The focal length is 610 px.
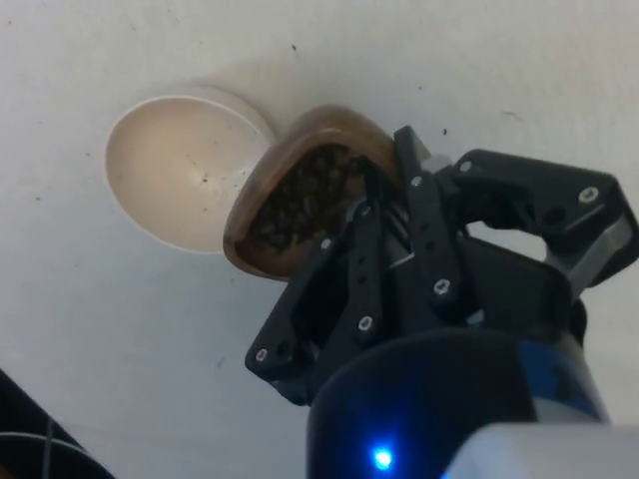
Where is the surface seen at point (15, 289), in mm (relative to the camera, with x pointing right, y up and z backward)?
(-274, -35, -548)

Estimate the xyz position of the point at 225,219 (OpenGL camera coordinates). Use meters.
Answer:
(-0.070, 0.023, -0.443)

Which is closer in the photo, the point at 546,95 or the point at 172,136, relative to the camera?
the point at 546,95

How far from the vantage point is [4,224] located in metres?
0.501

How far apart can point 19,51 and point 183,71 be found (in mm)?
110

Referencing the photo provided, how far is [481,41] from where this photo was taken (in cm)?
36.9

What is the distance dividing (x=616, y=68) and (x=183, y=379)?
0.459 meters

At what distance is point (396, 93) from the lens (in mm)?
395

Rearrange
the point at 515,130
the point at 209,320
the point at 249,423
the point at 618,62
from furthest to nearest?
the point at 249,423 → the point at 209,320 → the point at 515,130 → the point at 618,62

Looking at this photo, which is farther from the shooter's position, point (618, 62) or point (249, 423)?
point (249, 423)

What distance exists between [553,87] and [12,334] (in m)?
0.520

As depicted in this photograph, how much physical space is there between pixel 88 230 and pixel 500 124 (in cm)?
32.8

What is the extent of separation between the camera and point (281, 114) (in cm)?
41.3

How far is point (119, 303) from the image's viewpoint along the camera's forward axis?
54.5 cm

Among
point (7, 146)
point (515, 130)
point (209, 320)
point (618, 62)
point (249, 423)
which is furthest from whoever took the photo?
point (249, 423)

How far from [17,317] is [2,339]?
0.043m

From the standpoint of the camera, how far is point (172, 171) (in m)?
0.437

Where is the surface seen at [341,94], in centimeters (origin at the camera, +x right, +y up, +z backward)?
(1.3, 10.2, -39.9)

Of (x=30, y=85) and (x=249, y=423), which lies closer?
(x=30, y=85)

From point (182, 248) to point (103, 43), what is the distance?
14.2cm

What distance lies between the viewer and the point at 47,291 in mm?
546

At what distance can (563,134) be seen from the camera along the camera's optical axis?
0.401 m

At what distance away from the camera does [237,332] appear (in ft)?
1.816
